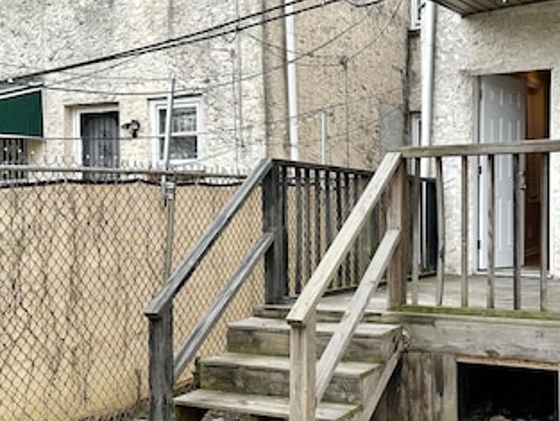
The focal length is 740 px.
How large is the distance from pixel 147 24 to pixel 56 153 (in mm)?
2051

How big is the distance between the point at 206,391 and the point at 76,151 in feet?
19.3

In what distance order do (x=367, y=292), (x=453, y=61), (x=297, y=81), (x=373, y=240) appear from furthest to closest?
1. (x=297, y=81)
2. (x=453, y=61)
3. (x=373, y=240)
4. (x=367, y=292)

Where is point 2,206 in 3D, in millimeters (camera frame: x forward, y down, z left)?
(4628, -22, 1641)

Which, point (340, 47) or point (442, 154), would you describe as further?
point (340, 47)

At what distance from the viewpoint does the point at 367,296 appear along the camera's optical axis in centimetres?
409

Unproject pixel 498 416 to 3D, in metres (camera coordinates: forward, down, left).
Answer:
(4.72, 1.33, -1.41)

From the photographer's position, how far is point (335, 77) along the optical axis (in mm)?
9528

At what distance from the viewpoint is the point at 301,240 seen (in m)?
5.43

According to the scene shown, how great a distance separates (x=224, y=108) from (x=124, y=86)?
4.63ft

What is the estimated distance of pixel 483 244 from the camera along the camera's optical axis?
6.87 m

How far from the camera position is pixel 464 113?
22.7ft

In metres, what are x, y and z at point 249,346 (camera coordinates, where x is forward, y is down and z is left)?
(4.77, 0.86, 0.19)

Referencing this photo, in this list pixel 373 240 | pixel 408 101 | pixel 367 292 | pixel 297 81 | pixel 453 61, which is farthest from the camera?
pixel 408 101

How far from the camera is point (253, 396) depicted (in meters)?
4.33

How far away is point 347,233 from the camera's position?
4.04 m

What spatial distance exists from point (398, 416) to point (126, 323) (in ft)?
6.86

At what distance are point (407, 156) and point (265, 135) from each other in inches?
150

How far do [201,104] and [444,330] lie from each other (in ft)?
16.5

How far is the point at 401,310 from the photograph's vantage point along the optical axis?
15.0ft

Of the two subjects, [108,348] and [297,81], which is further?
[297,81]

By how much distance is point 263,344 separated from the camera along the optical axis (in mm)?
4725

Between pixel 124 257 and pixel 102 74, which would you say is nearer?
pixel 124 257
